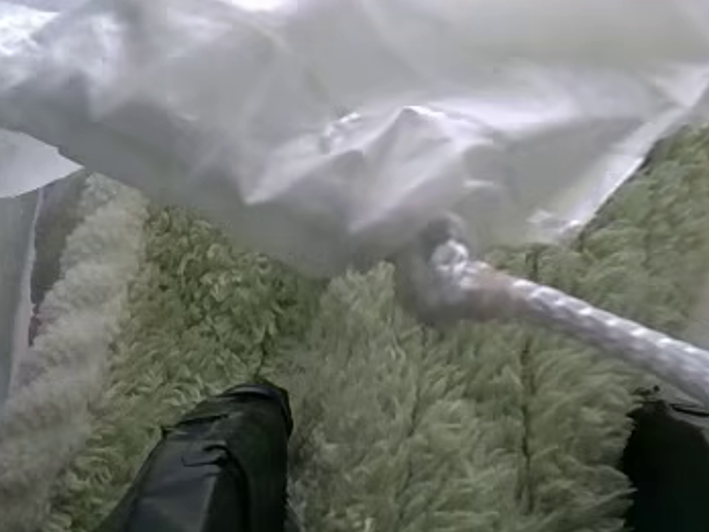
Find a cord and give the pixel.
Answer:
(608,341)

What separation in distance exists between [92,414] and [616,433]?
0.064 meters

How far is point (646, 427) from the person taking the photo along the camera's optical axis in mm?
75

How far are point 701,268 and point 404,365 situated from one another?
41mm

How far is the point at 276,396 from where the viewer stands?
87 mm

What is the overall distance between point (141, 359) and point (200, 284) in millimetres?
13

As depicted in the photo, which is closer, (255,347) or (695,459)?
(695,459)

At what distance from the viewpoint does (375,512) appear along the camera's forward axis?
0.076m

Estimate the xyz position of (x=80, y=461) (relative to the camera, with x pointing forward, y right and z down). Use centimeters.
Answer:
(9.7, -3.4, 2.4)

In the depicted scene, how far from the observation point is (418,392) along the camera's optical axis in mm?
84

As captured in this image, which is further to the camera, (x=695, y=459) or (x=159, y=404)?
(x=159, y=404)

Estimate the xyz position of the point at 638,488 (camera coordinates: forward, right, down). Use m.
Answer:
(0.073, 0.027, 0.021)

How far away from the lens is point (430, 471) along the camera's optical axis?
7.8 cm

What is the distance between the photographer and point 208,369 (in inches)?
4.06

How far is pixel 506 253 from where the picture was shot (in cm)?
9.7

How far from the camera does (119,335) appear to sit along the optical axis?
111mm

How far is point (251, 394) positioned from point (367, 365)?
13 mm
